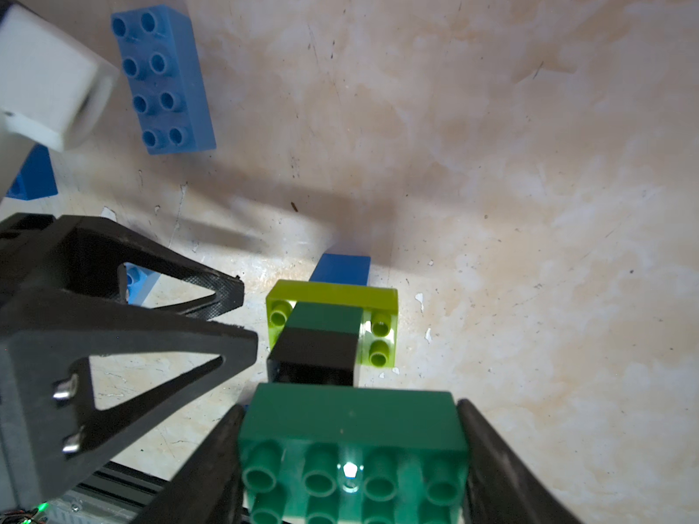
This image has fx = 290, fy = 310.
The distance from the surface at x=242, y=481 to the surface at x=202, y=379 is 5.9 cm.
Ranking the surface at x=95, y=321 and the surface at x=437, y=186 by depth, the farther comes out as the surface at x=437, y=186.
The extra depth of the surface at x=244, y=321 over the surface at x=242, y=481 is 14.3 cm.
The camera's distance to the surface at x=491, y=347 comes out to 20.1 cm.
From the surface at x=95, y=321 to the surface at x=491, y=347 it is 21.0 cm.
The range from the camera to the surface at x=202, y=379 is 12.6 cm.
